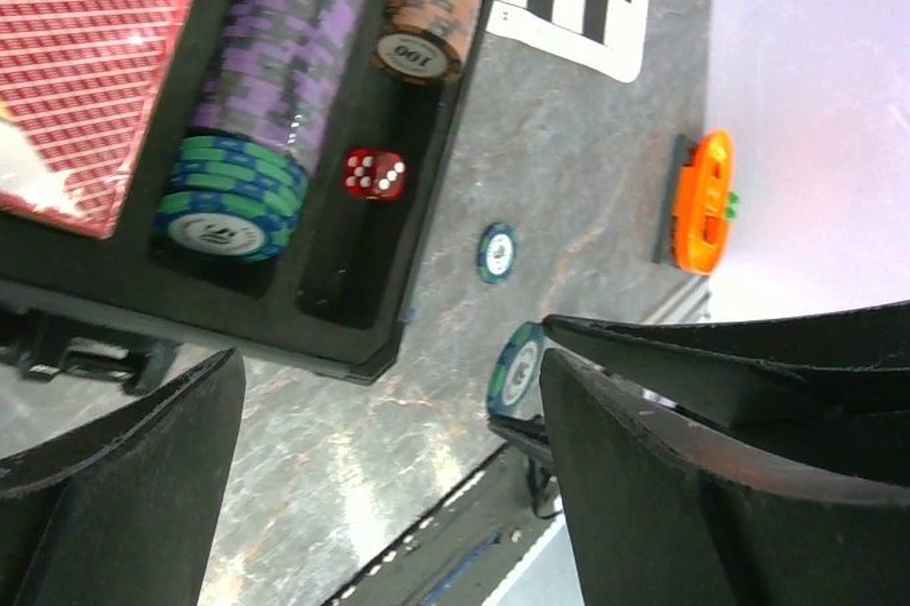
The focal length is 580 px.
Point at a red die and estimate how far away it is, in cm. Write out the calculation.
Location: (375, 166)
Edges: (345, 171), (405, 178)
Size in pixels = sqrt((405 - 345)**2 + (178 - 171)**2) = 60 px
Real size ~ 2.3 cm
Distance from the camera = focal length * real size / size in pixels = 580 * 2.3 / 60 = 22.2 cm
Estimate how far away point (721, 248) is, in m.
0.623
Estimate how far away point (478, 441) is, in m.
0.398
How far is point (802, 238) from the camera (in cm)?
60.7
